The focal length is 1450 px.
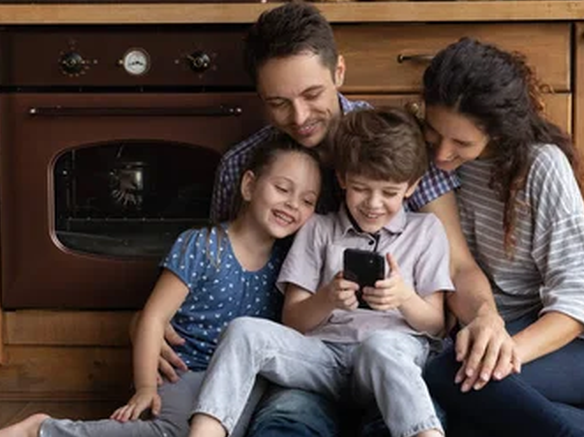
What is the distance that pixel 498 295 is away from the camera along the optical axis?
2.76 meters

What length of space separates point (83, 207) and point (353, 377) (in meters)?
0.91

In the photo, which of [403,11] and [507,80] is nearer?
[507,80]

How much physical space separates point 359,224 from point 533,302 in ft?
1.25

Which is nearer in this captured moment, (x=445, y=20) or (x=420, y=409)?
(x=420, y=409)

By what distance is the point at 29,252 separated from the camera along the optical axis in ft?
10.4

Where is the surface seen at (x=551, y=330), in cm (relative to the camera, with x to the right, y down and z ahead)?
(46, 20, 254)

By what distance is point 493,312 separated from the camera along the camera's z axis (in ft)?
8.24

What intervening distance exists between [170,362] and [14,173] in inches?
24.8

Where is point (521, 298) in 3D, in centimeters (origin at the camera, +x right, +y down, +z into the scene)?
(44, 15, 275)

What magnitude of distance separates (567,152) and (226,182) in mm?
681

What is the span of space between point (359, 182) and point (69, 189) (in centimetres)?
85

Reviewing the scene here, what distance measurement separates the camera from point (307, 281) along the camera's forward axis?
8.77 feet

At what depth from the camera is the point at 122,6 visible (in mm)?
3064

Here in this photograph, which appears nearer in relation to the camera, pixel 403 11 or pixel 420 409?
pixel 420 409

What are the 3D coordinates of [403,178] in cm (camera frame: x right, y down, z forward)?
(19, -7, 254)

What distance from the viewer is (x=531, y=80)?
8.79 ft

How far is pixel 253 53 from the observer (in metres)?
2.72

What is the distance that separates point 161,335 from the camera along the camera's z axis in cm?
279

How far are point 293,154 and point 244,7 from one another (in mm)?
486

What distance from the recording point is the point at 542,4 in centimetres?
297
